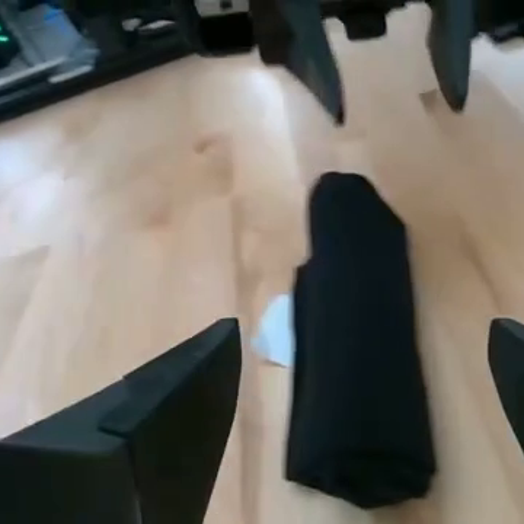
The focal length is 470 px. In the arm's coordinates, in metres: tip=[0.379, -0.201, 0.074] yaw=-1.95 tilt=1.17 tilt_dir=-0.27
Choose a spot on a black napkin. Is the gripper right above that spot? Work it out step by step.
Black napkin: pixel (360, 444)
Where the gripper would land: (406, 478)
Error right in the picture ~ -0.013 m
Error up in the picture ~ 0.009 m
Picture right, in the arm's axes = (cos(yaw), sin(yaw)) = (cos(-1.95), sin(-1.95)) = (-0.370, -0.929)
Picture up, in the arm's axes = (-sin(yaw), cos(yaw)) = (0.929, -0.370)
Move = error right * picture right + error up * picture up = -0.013 * (-0.370, -0.929) + 0.009 * (0.929, -0.370) = (0.013, 0.009) m
New position = tip + move = (0.379, -0.201) + (0.013, 0.009) = (0.392, -0.192) m
Length of the move = sqrt(0.013**2 + 0.009**2) = 0.016 m
Lined up (within 0.02 m)? 0.016 < 0.02, so yes
